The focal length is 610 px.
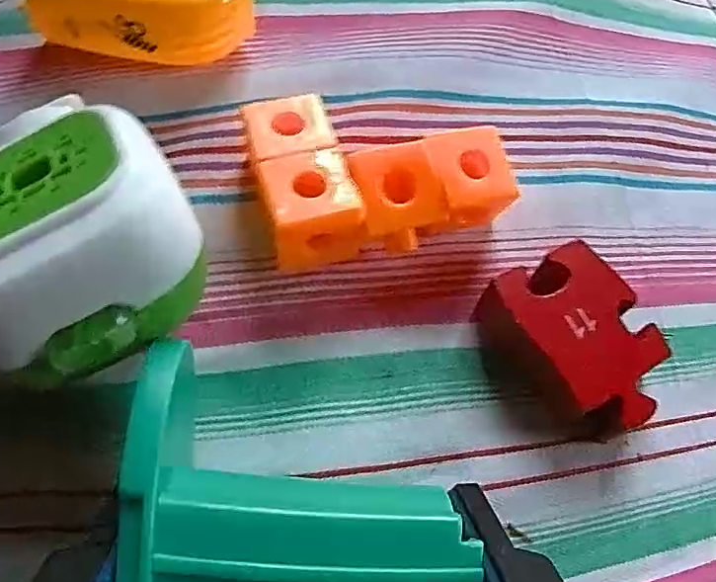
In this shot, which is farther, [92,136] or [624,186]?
[624,186]

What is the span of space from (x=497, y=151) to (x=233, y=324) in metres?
0.076

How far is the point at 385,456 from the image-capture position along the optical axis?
0.130 metres

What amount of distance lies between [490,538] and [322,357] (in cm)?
5.8

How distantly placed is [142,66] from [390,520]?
150 millimetres

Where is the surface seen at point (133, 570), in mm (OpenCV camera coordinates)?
(-32, 41, 78)

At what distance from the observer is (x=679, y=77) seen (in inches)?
7.78

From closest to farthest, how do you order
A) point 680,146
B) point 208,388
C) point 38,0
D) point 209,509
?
point 209,509 < point 208,388 < point 38,0 < point 680,146

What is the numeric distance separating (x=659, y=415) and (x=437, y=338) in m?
0.063

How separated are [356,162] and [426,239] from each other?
0.030 metres

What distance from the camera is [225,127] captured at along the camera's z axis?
0.162m

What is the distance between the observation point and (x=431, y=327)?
0.144 metres

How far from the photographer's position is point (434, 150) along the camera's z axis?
0.140 m

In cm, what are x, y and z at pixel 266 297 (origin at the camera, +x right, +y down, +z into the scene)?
(-2.2, 0.2, 14.2)

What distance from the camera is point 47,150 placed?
103 millimetres

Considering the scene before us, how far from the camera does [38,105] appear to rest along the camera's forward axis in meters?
0.160

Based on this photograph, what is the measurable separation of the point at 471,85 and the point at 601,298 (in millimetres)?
81

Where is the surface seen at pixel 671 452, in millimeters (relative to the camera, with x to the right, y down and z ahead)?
(81, 39, 138)

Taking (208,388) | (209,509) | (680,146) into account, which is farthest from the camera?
(680,146)

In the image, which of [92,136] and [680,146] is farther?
[680,146]

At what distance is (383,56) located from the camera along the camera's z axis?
0.179m

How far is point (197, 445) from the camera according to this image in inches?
4.94
